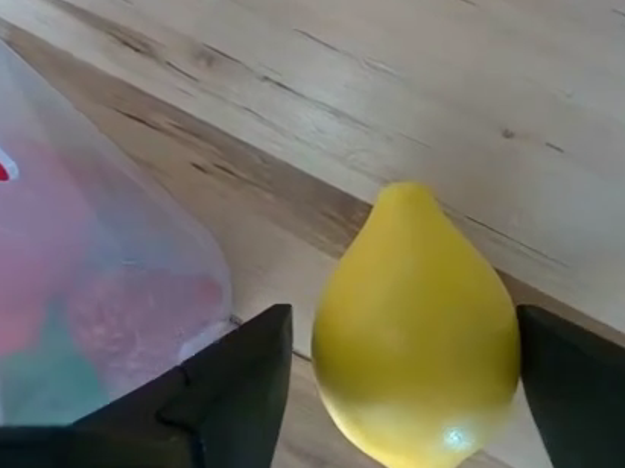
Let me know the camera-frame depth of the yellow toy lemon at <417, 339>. 3.5in
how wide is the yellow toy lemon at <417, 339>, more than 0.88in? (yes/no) yes
